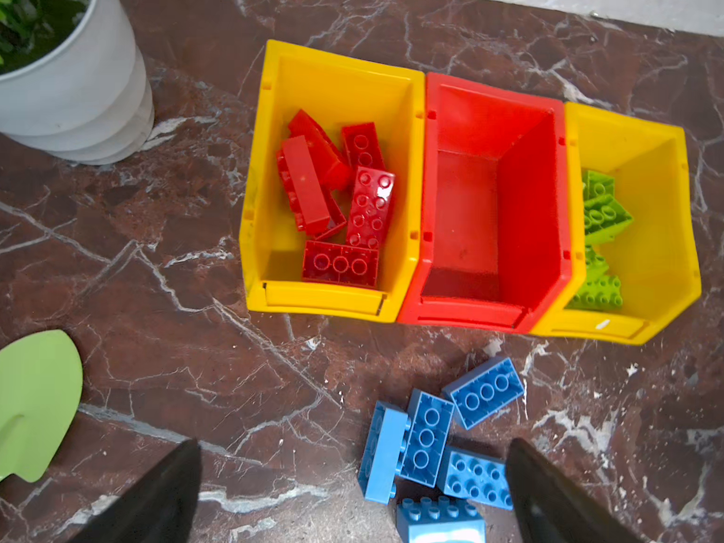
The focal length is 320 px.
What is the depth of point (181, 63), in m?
0.295
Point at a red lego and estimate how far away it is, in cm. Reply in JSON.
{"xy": [333, 172], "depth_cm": 25.5}
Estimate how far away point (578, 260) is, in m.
0.242
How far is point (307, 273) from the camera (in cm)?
26.7
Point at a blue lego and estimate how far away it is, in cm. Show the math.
Location: (486, 389)
Edges: (456, 408), (516, 371)
Apparent size = √((516 − 456)² + (408 − 371)²) = 70 px
True size ≈ 6.4 cm
Distance from the camera = focal length × true size / apparent size = 320 × 6.4 / 70 = 29.3 cm
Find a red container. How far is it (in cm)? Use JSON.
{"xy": [493, 272], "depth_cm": 31.5}
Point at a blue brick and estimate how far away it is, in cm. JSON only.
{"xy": [471, 474], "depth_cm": 26.6}
